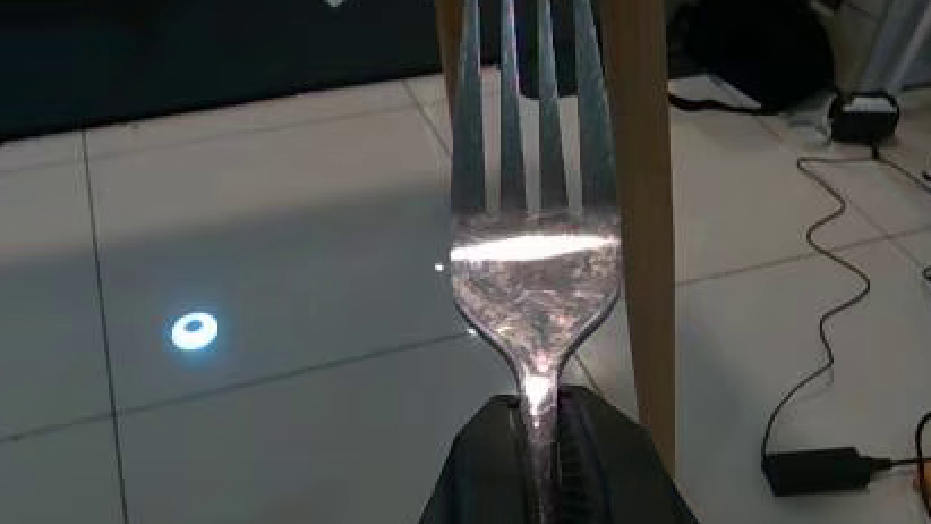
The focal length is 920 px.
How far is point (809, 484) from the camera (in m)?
1.035
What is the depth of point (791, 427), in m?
1.108
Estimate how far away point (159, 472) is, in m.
1.010
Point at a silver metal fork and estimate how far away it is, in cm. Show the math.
Location: (533, 268)
Opposite edges: (454, 235), (619, 235)
Apparent size = 619 - 454 = 165 px
Actual size ~ 2.3 cm
Depth = focal length * actual size / apparent size = 920 * 2.3 / 165 = 12.8 cm
